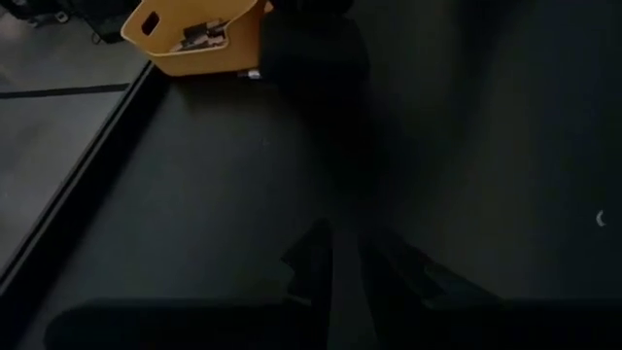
The spot at pixel [273, 138] is how far from the spot at pixel [535, 156] (centimetres)? -> 18 cm.
distance camera the spot at pixel [439, 220]
(in centimetres) -> 18 cm.
Give me the range from the camera to the spot at pixel [273, 138]. (in centimetres) -> 25 cm.
